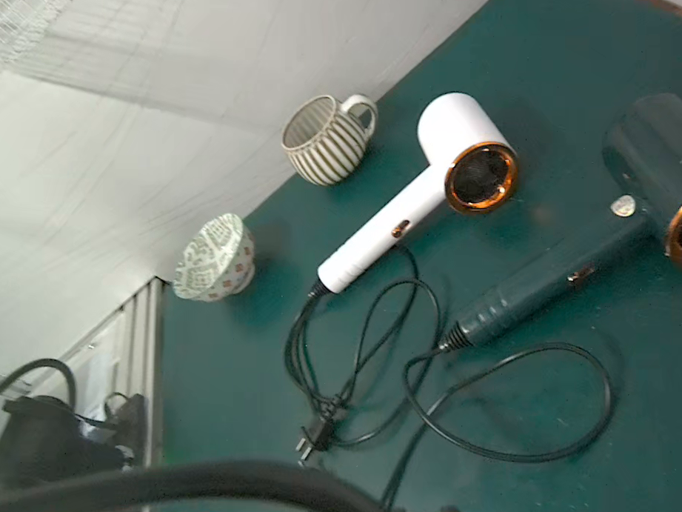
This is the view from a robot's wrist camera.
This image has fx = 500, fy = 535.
The breadth of the striped mug is about 10.8 centimeters.
To fit around the bowl, the fingers should spread 11.5 centimeters.
The white hair dryer has a depth from the camera of 50.7 centimeters.
The bowl has a depth from the camera of 63.7 centimeters.
